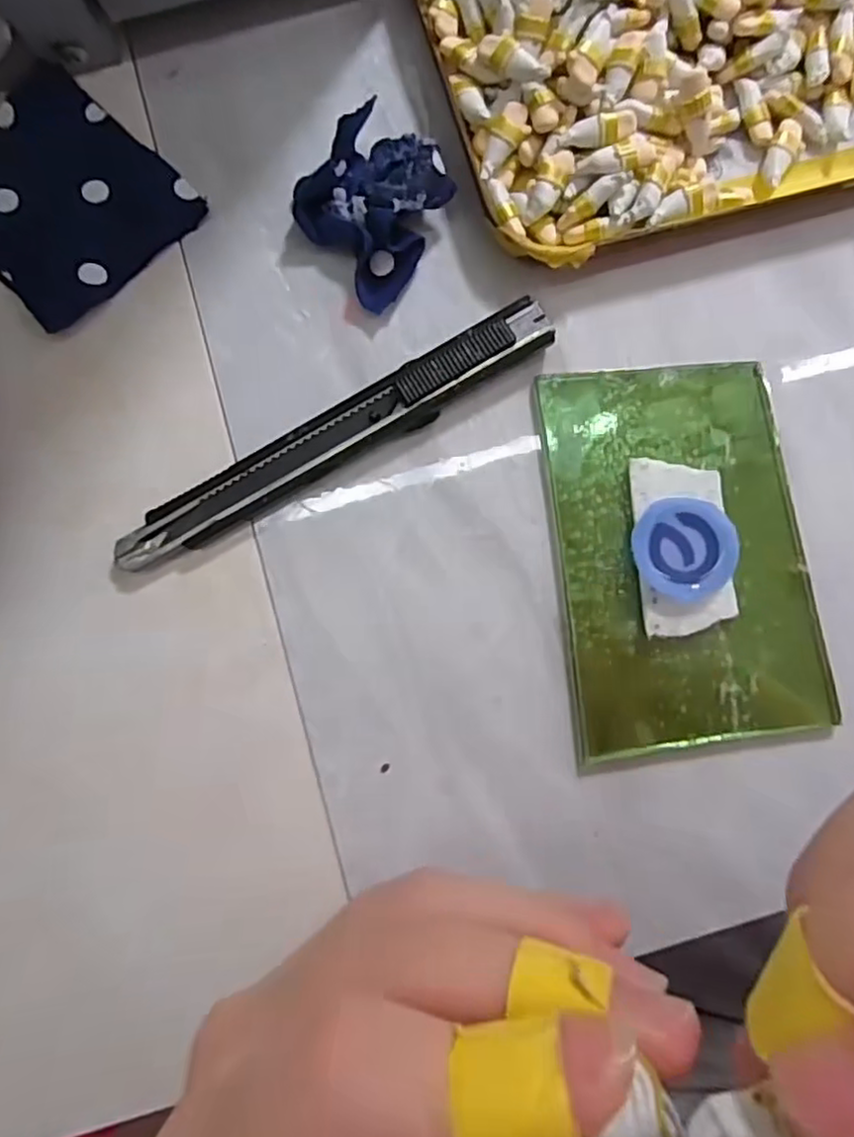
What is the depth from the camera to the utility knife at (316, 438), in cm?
18.6
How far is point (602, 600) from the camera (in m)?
0.178
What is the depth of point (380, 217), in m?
0.182
